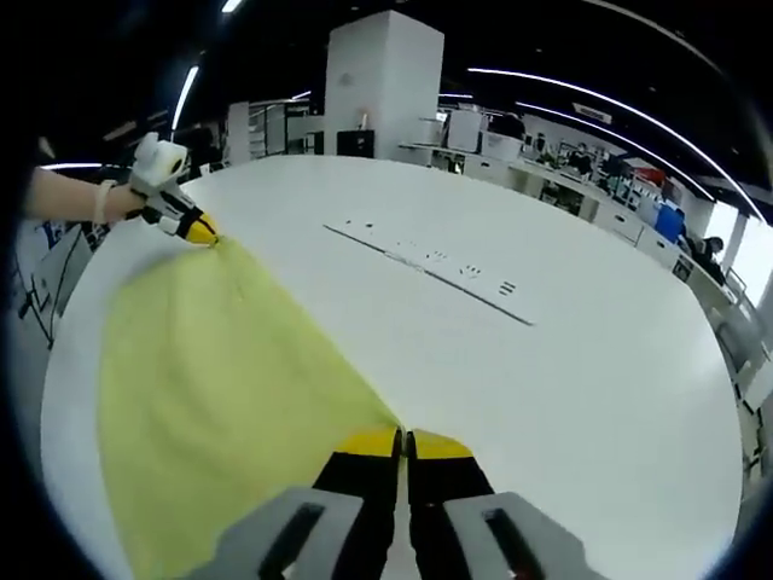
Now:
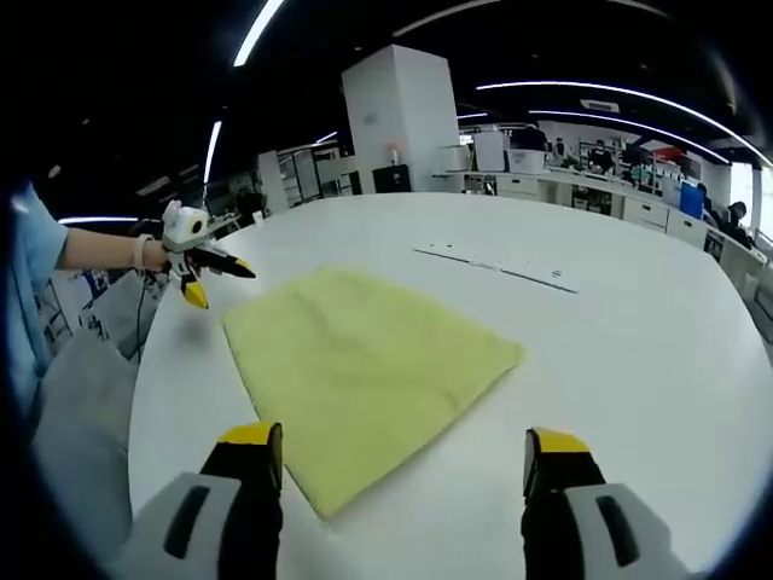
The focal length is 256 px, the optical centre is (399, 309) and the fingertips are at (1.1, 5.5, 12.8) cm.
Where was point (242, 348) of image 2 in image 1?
[107, 347]
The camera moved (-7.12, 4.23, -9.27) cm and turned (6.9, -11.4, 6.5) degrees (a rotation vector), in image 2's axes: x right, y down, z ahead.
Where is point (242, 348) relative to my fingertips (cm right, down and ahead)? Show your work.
Same point in image 1: (107, 347)
Lens distortion: too large to triangulate
Depth: about 27.1 cm
Right of the camera: about -19.5 cm
Down from the camera: about 4.9 cm
From the fingertips = (right, down, depth) - fingertips = (-19.5, 4.9, 27.1) - (1.1, 5.5, 12.8) = (-20.6, -0.6, 14.3) cm
Would the fingertips close on that exact spot? no
